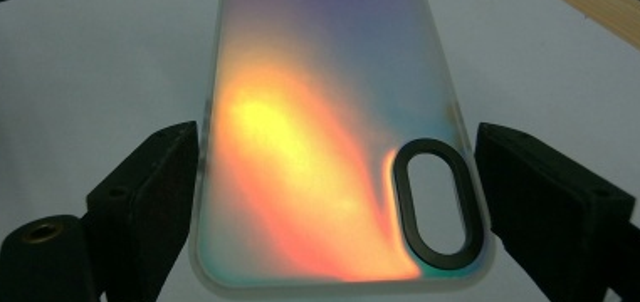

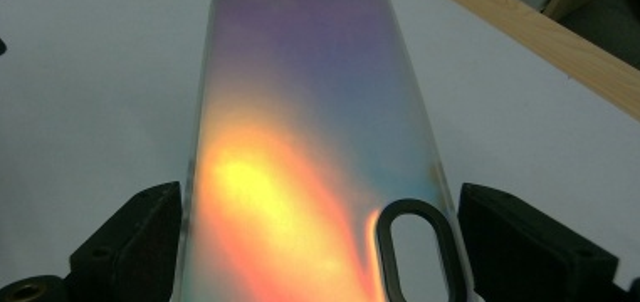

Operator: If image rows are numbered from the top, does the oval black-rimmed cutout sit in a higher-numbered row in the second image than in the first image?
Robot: yes
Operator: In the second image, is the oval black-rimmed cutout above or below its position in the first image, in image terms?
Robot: below
